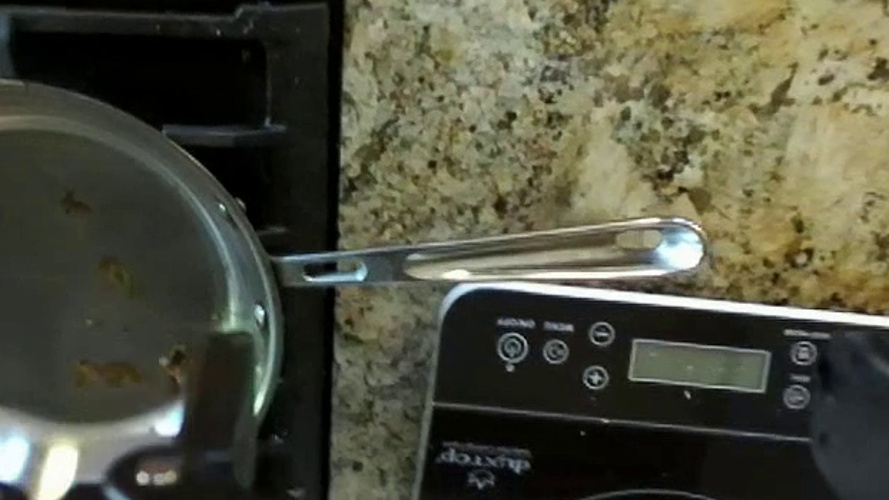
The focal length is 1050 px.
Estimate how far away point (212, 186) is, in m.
0.539
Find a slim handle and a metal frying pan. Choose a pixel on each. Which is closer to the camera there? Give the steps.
Slim handle: pixel (649, 247), depth ≈ 47.1 cm
Metal frying pan: pixel (19, 247), depth ≈ 58.1 cm
Depths: 47.1 < 58.1
Answer: slim handle
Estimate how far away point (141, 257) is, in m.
0.580
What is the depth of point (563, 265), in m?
0.494
